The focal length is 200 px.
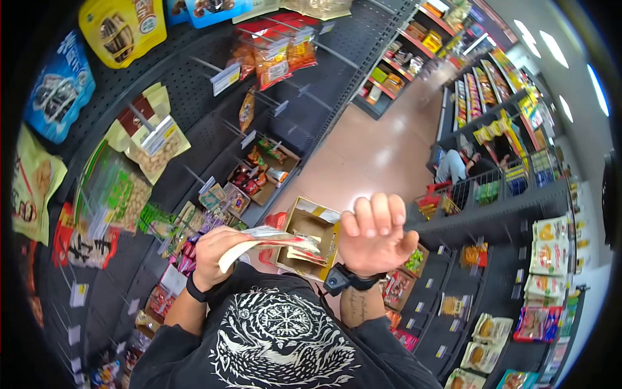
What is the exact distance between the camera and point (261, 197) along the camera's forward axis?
1328 mm

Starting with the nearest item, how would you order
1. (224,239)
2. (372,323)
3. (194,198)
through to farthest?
(224,239) < (372,323) < (194,198)

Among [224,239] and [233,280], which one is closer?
[224,239]

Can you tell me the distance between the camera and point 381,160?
2.19 meters

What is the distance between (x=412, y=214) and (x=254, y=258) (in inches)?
59.57

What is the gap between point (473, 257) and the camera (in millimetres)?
984

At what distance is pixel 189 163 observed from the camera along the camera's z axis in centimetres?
65.7

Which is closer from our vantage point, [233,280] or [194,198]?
[233,280]

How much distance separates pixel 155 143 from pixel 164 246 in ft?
1.15

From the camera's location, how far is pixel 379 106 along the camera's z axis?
1.92 metres

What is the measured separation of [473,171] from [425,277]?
1047 mm

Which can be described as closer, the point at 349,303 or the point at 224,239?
the point at 224,239

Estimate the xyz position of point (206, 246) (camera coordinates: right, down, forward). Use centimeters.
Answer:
(-16.4, 6.9, 26.1)

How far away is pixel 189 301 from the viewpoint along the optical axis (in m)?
0.29

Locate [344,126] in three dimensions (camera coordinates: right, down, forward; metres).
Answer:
(0.274, -0.691, 1.771)

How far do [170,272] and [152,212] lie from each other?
78.4 centimetres

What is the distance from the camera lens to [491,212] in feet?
2.61

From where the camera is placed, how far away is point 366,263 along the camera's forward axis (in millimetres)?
255

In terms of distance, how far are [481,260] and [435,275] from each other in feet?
1.40

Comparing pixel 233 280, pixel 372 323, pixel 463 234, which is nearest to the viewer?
pixel 372 323

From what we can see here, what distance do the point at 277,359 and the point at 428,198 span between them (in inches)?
80.14

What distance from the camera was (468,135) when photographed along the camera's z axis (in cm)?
166.2

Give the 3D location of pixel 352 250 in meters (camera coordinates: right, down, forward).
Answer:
(0.049, 0.066, 0.253)
